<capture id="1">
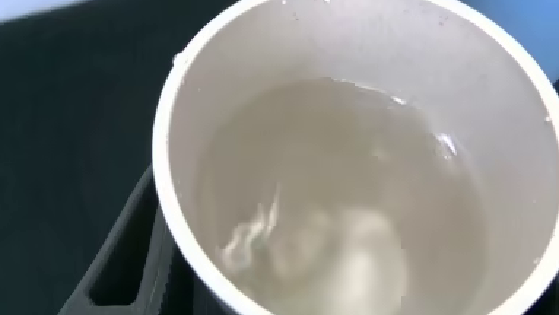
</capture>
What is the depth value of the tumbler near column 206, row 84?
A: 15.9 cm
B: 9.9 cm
B
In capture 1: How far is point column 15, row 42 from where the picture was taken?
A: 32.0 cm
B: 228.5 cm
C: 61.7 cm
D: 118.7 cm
A
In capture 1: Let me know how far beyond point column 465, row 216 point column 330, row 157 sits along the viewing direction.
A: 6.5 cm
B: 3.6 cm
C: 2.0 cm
C
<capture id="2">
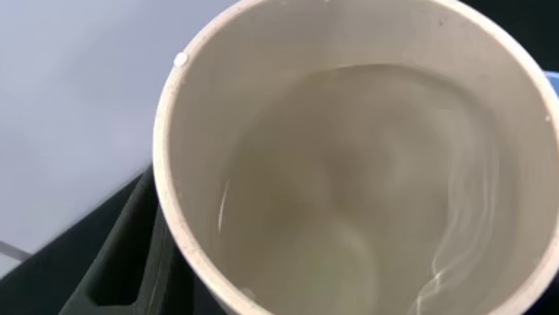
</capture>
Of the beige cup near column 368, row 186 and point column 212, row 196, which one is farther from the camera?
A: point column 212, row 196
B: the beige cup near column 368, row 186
B
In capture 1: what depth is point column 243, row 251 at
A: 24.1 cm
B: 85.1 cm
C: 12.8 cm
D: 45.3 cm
C
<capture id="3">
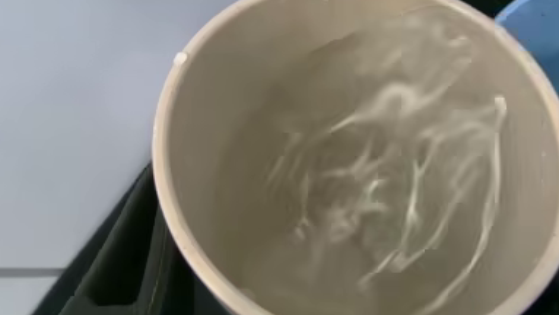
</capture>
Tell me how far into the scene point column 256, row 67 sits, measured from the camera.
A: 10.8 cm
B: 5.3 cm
A
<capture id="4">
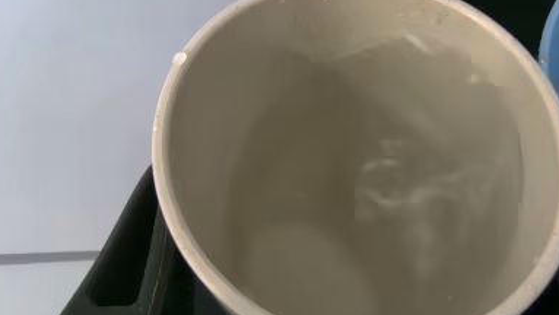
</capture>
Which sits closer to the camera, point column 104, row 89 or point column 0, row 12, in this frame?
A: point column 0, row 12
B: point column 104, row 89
A
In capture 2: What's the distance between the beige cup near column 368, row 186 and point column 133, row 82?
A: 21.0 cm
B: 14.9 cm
A
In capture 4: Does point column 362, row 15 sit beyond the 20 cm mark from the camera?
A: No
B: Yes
A
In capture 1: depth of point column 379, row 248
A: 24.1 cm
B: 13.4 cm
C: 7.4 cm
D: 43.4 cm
B
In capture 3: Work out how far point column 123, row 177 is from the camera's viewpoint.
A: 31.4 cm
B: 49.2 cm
A
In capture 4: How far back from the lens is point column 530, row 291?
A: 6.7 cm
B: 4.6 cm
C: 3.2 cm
A
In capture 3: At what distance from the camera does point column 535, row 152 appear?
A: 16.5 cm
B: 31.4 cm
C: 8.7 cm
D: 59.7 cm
C
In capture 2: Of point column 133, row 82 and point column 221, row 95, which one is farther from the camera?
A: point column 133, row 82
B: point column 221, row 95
A
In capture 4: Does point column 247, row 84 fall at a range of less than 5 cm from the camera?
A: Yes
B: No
B
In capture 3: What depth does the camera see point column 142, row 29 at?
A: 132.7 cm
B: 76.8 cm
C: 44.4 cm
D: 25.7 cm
D
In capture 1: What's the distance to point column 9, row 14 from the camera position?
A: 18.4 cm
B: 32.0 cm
B
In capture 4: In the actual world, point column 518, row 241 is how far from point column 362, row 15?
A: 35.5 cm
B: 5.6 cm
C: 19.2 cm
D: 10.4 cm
B
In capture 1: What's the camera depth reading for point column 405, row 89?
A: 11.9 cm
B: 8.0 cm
A
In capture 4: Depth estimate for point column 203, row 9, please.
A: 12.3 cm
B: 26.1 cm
B
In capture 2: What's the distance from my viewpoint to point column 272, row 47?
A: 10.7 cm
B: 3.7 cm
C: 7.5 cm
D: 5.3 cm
A
